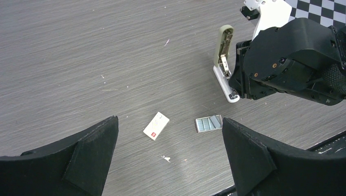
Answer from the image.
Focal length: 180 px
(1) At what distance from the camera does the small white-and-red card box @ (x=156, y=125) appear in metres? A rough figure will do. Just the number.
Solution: 0.38
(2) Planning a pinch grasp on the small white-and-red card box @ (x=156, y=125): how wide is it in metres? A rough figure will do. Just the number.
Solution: 0.03
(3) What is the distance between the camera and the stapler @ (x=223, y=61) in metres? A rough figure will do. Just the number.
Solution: 0.41
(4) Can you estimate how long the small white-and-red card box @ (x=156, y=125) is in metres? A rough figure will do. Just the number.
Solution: 0.06
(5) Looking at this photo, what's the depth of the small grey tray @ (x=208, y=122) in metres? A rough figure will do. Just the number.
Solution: 0.39
